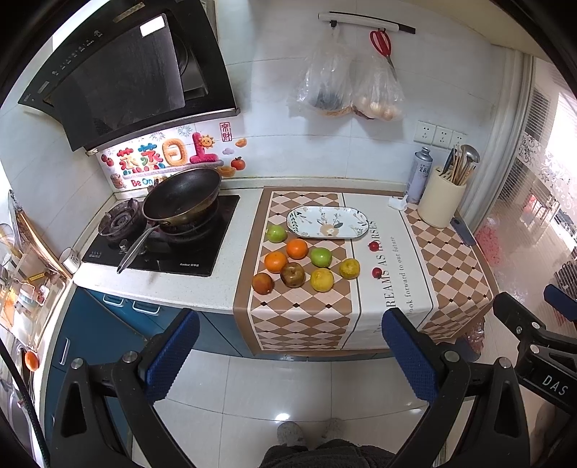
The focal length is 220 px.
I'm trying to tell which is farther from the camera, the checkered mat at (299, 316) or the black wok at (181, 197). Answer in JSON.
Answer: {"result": "black wok"}
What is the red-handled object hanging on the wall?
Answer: It is a pair of scissors.
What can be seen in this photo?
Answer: A kitchen counter with a pan on a stove, a range hood, assorted fruit, a plate, a checkered cloth, a utensil holder and hanging plastic bags.
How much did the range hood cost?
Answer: Can't tell from the photo.
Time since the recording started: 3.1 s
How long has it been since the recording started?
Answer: It has been 3.1 s since the recording started.
